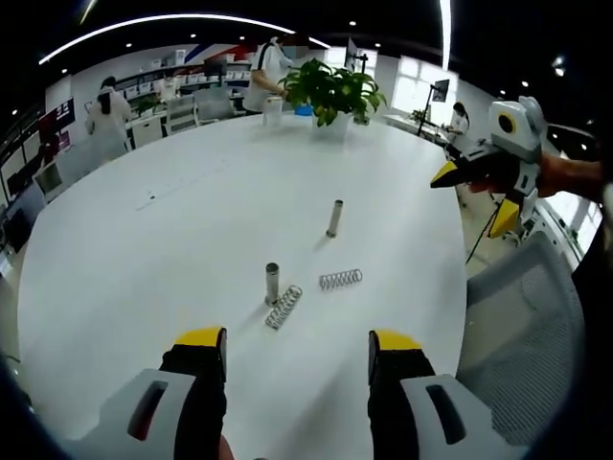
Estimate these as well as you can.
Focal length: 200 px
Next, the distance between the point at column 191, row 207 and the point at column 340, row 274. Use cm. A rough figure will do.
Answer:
Roughly 28 centimeters.
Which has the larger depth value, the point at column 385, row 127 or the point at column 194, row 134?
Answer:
the point at column 385, row 127
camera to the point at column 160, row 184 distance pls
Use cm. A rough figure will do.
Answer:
The point at column 160, row 184 sits about 38 centimeters away.
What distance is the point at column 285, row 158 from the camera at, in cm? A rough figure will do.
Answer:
That's 52 centimeters.
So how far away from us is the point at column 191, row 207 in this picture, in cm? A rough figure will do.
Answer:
Depth: 32 centimeters.
